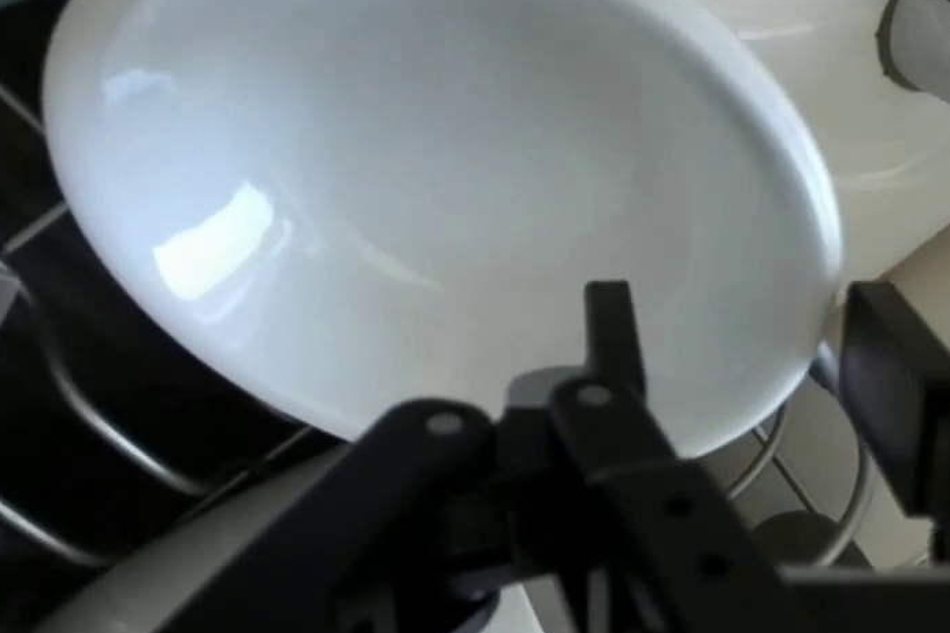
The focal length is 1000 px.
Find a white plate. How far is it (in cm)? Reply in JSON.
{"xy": [399, 125], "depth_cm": 17.6}
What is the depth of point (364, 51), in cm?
16.0
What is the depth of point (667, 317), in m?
0.18
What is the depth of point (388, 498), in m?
0.10
